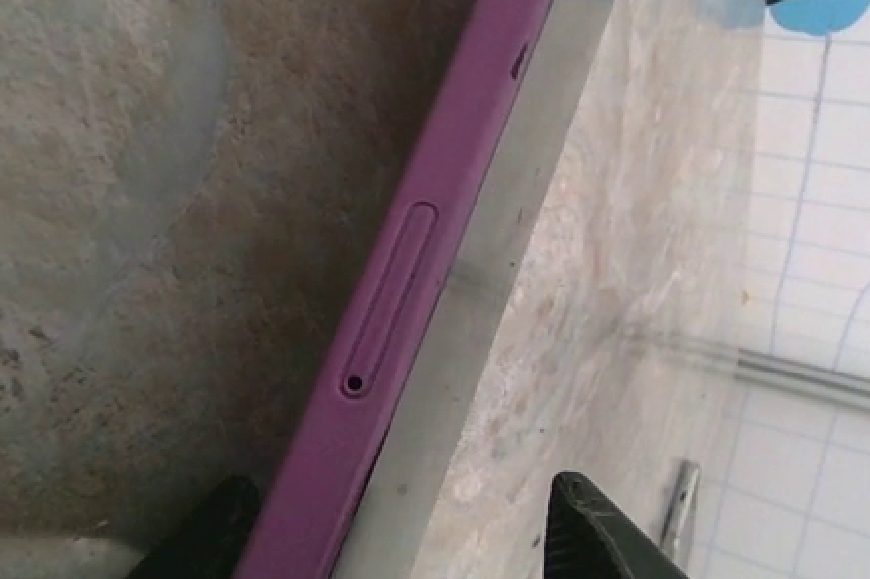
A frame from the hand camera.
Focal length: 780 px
[request] State the lateral offset of the purple phone with respect to the gripper tips.
[reply] Left by 0.8 cm.
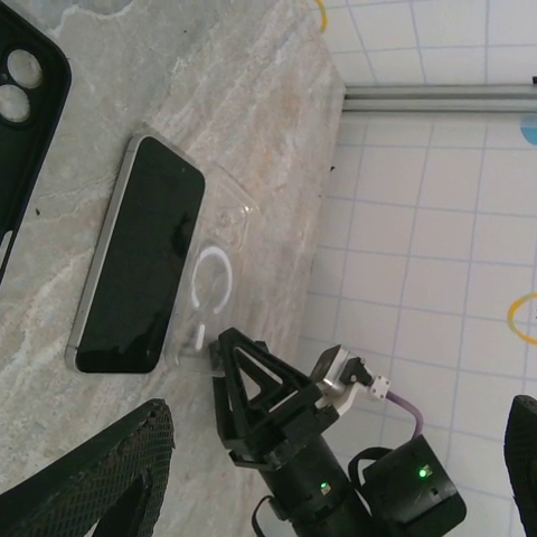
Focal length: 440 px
[request] State the lateral offset of the dark phone case @ (x=12, y=150) with respect to the gripper tips.
[reply] Left by 14.8 cm.
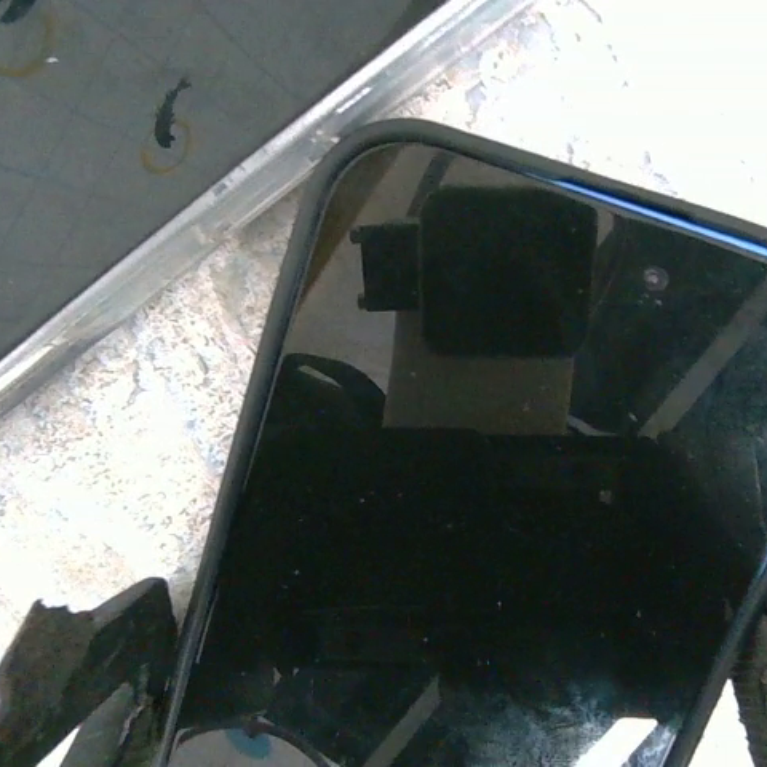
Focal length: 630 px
[request] State the lateral offset of the dark phone case @ (x=395, y=131) with respect to the gripper tips.
[reply] Left by 0.8 cm.
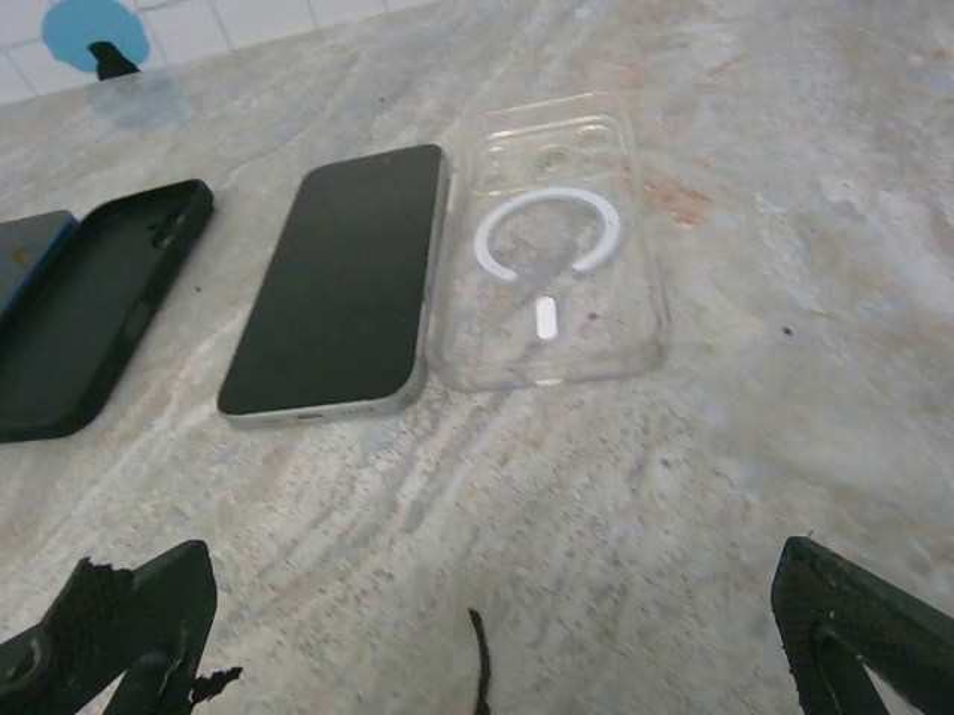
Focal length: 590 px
[request] State the lateral offset of the phone @ (x=330, y=349) with respect to the gripper tips.
[reply] Left by 5.5 cm.
